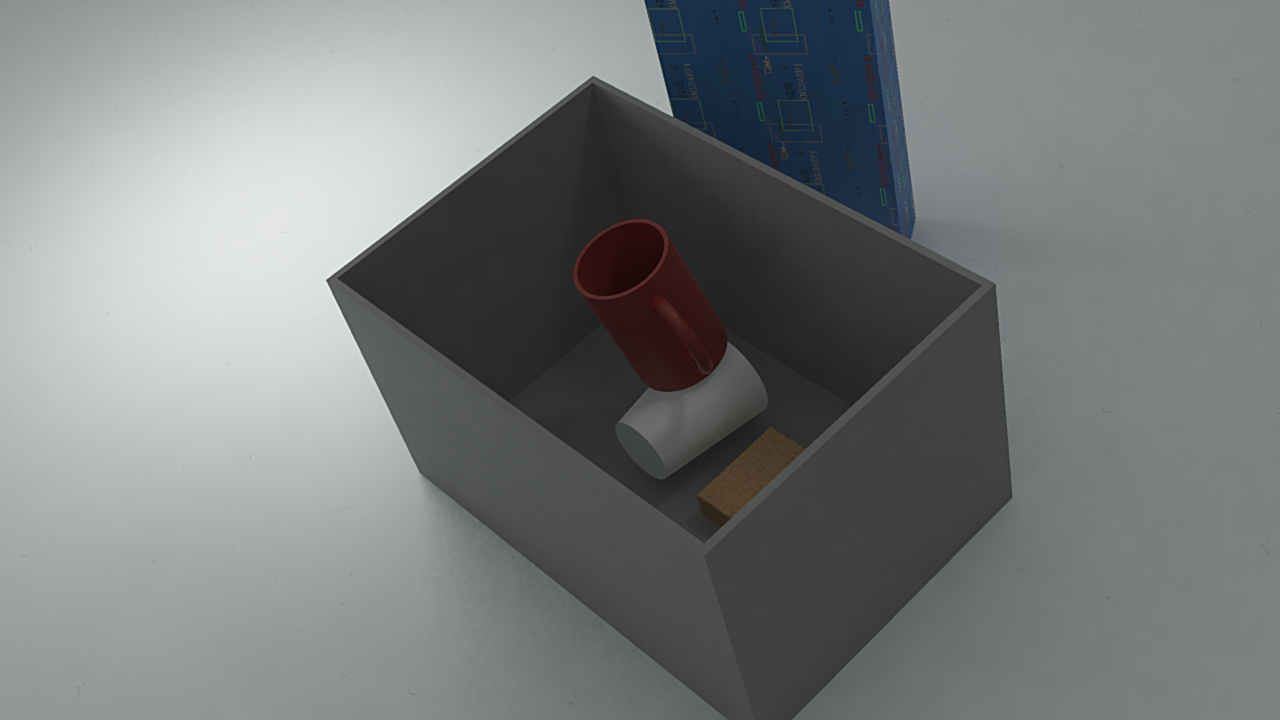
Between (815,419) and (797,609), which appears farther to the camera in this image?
(815,419)

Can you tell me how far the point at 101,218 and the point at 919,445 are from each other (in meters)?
0.926

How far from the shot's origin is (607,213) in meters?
1.358

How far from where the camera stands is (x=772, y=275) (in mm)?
1262

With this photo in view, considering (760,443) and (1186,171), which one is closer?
(760,443)

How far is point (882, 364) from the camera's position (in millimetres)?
1223

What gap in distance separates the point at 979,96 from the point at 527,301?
0.465 metres

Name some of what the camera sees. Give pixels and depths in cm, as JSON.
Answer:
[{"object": "mug", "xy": [653, 311], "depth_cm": 118.5}]

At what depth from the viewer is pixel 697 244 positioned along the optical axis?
132.3 centimetres

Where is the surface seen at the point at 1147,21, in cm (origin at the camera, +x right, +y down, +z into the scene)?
(45.6, -30.4, 153.2)

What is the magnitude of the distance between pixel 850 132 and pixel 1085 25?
37.2 cm

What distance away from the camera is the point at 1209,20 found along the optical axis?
4.974 feet

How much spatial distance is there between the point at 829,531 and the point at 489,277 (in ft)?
1.231

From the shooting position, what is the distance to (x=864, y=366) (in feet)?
4.088

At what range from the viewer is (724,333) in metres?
1.252

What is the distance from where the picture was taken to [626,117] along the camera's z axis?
1.275 m

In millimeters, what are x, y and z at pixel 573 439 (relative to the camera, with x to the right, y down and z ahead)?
(-52, 62, 1338)

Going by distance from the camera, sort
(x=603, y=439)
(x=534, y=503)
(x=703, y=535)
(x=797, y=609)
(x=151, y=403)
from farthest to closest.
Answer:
(x=151, y=403), (x=603, y=439), (x=703, y=535), (x=534, y=503), (x=797, y=609)
